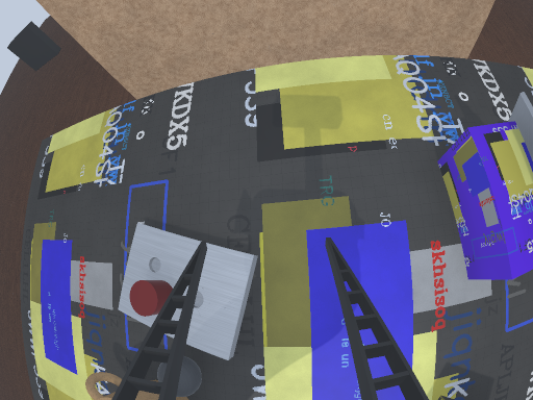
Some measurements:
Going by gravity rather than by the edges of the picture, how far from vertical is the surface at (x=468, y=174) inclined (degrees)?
0 deg.
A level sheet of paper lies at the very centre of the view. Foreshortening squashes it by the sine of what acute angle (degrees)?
70 deg.
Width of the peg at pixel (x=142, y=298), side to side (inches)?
1.2 in.
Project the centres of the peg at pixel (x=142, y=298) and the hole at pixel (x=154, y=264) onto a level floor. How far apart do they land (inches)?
1.2 in.
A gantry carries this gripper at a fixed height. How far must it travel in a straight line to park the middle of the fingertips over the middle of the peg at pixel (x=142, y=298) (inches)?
4.7 in.
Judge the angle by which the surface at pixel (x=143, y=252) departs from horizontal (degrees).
0 deg.
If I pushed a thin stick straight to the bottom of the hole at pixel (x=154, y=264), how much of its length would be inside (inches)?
0.2 in.
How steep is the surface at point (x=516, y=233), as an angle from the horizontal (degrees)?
0 deg.
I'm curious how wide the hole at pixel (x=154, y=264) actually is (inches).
0.6 in.
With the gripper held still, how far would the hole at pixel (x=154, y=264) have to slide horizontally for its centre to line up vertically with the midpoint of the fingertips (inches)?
4.8 in.
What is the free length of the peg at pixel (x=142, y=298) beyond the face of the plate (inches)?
1.1 in.
